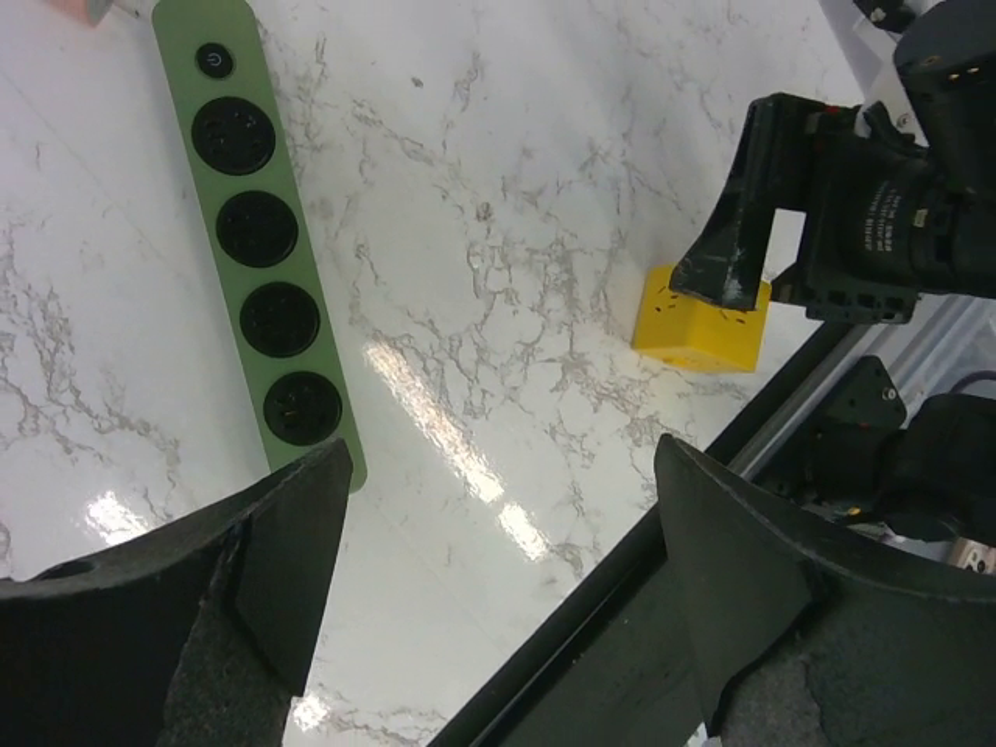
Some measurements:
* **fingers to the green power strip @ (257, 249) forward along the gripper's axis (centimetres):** 15.3
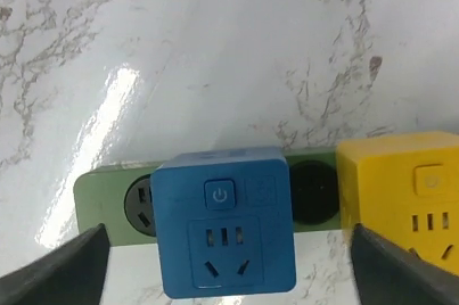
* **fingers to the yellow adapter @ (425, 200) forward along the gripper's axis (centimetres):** 3.2
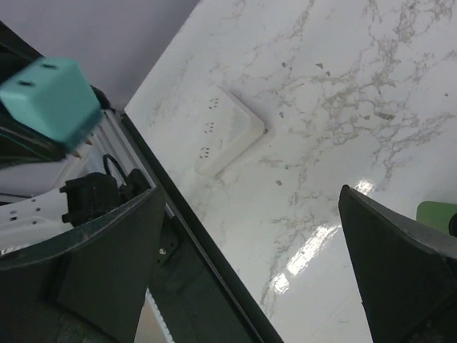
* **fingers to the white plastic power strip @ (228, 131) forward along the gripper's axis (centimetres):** 24.7
